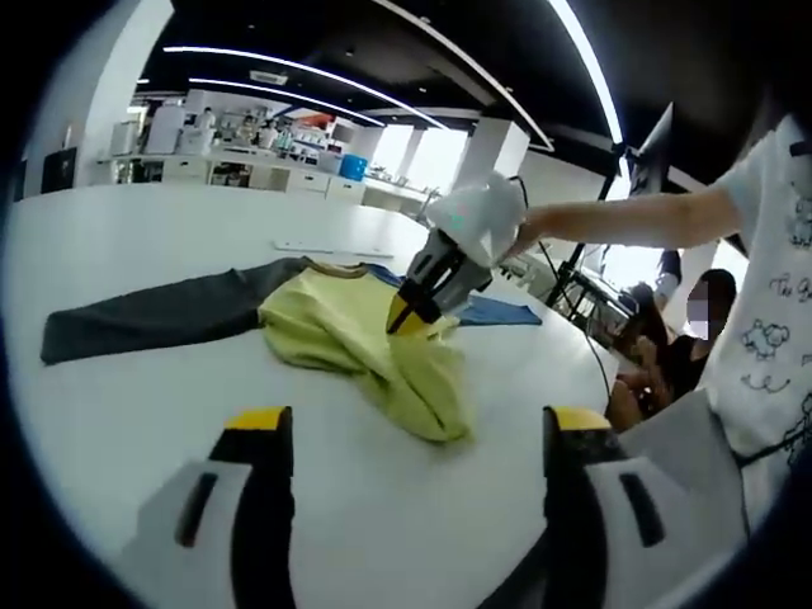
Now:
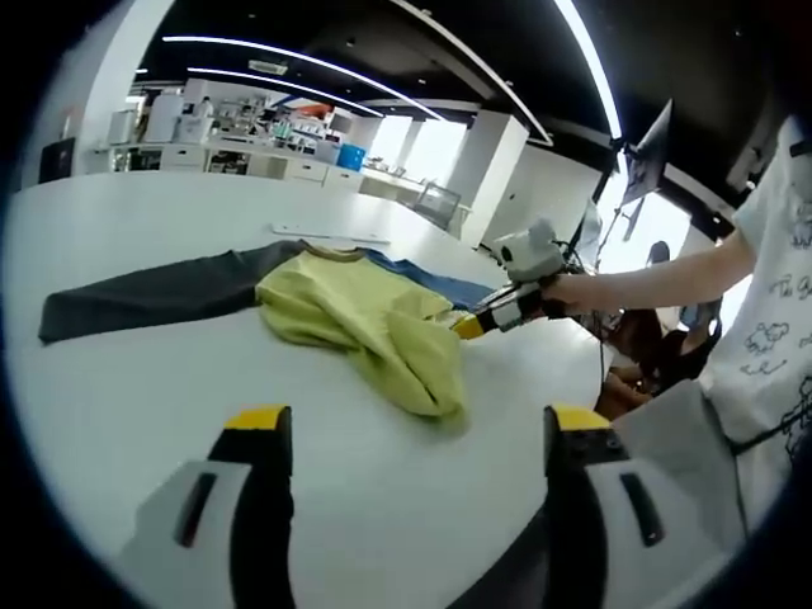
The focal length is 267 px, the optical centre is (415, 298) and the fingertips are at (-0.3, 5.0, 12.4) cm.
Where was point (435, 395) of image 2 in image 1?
[442, 418]
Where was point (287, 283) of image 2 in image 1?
[290, 303]
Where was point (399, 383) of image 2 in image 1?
[404, 407]
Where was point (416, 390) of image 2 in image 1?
[422, 413]
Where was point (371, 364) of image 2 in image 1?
[376, 388]
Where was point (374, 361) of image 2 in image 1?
[379, 385]
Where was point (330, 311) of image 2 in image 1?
[334, 332]
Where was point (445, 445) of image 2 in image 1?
[452, 469]
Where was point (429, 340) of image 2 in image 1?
[434, 360]
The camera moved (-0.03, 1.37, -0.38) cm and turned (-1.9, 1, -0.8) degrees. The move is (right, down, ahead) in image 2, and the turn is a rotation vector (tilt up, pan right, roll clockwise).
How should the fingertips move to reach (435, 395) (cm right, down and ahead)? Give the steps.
In image 1: (442, 418)
Lens distortion: too large to triangulate
Depth by eye ~ 22.6 cm
Right of the camera ~ 1.8 cm
Down from the camera ~ 8.6 cm
From the fingertips = (right, down, depth) - fingertips = (1.8, 8.6, 22.6) - (-0.3, 5.0, 12.4) = (2.1, 3.6, 10.2) cm
Between the fingers? no
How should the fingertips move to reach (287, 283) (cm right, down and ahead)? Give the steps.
In image 1: (290, 303)
Lens distortion: small
Corrected for the turn = (290, 303) rotated by (1.9, -1, 0.8) degrees = (284, 292)
Parallax in y = 292 - 283 = 9 px, too small to triangulate
Depth by eye ~ 31.8 cm
Right of the camera ~ -16.7 cm
Down from the camera ~ -1.9 cm
From the fingertips = (right, down, depth) - fingertips = (-16.7, -1.9, 31.8) - (-0.3, 5.0, 12.4) = (-16.4, -6.9, 19.4) cm
Between the fingers? no
